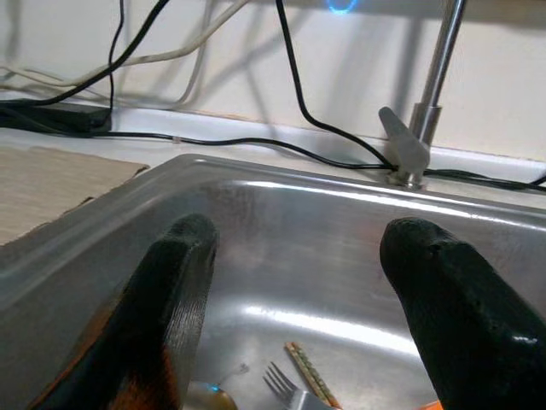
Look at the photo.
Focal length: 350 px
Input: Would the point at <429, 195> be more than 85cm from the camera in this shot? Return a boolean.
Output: false
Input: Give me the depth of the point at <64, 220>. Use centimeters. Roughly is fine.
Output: 24cm
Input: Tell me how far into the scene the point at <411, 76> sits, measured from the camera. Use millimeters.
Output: 396mm
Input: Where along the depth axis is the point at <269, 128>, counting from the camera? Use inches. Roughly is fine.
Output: 18in
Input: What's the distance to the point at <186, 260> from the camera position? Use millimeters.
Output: 71mm
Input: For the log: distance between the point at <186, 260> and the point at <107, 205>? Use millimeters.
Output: 227mm
